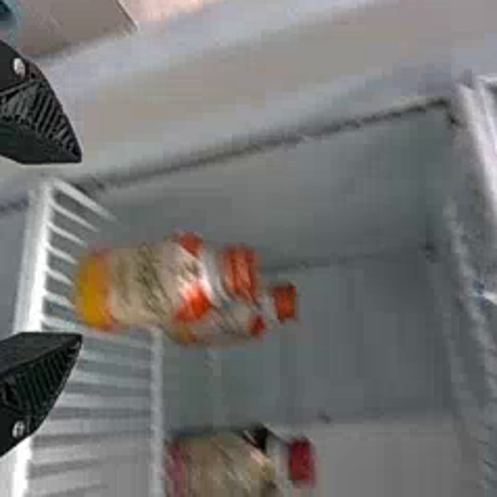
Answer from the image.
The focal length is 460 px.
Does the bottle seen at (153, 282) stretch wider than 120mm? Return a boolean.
false
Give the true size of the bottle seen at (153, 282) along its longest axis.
133mm
